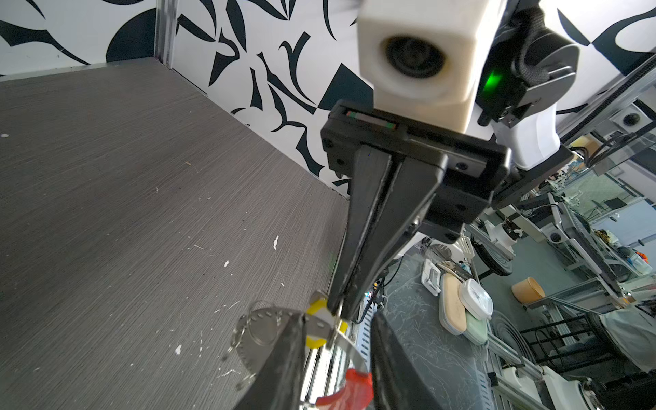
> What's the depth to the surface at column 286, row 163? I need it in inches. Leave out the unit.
27.6
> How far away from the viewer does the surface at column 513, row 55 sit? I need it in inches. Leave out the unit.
6.5
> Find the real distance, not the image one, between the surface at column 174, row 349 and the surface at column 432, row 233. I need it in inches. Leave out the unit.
15.0
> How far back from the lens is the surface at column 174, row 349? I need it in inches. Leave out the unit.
12.7
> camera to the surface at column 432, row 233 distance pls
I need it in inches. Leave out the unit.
6.2
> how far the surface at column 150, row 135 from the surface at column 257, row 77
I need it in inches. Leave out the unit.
12.8
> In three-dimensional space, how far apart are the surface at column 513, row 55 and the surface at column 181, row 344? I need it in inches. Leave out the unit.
19.2
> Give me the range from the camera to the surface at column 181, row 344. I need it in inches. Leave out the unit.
13.0
